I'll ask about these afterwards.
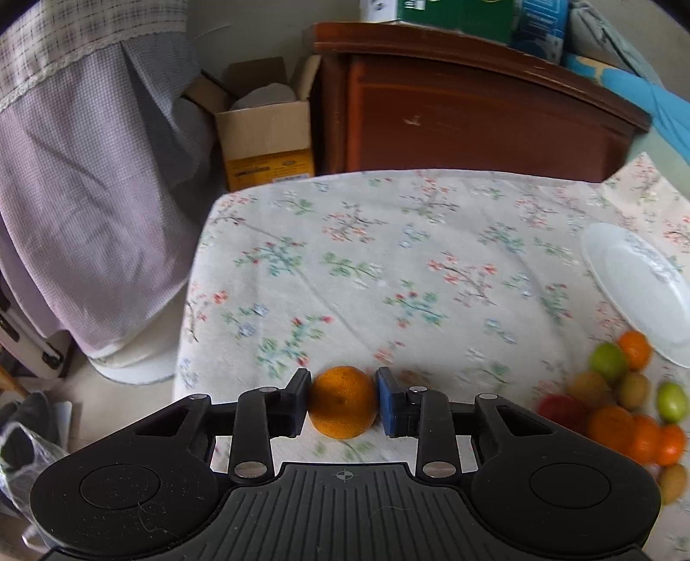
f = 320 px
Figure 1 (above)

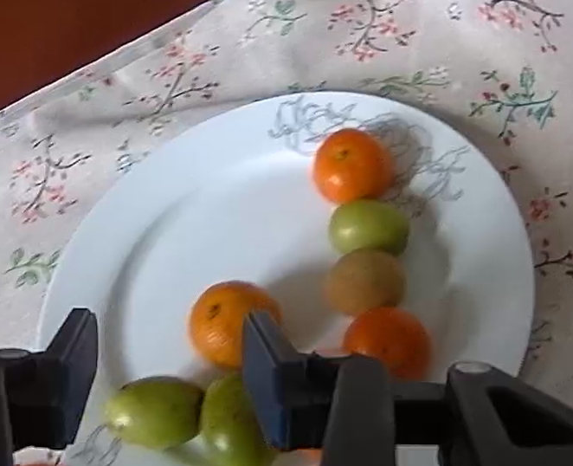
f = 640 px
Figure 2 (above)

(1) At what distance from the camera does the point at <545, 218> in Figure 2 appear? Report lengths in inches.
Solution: 9.7
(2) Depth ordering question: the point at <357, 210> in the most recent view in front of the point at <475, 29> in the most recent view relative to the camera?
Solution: yes
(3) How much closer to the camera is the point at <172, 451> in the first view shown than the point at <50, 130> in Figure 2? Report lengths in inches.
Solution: 11.6
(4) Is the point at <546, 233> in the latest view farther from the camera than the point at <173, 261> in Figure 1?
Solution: no
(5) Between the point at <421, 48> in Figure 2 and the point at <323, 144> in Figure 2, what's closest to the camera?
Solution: point at <323, 144> in Figure 2
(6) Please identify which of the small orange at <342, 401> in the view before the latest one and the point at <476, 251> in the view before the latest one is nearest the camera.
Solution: small orange at <342, 401> in the view before the latest one
